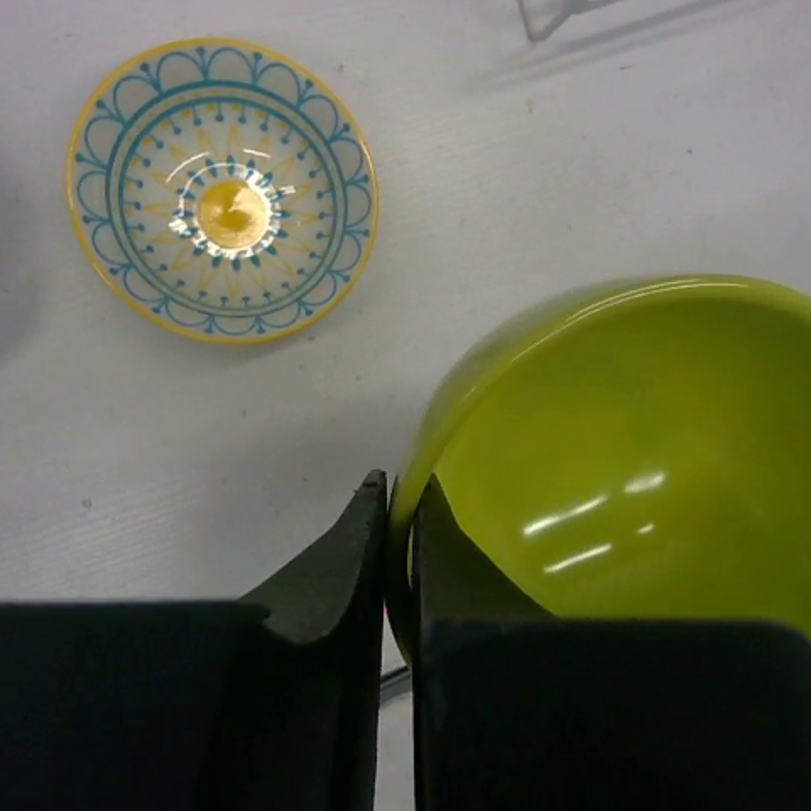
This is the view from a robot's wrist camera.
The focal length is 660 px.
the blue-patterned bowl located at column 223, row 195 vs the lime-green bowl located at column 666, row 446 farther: the blue-patterned bowl
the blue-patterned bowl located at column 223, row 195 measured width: 121 millimeters
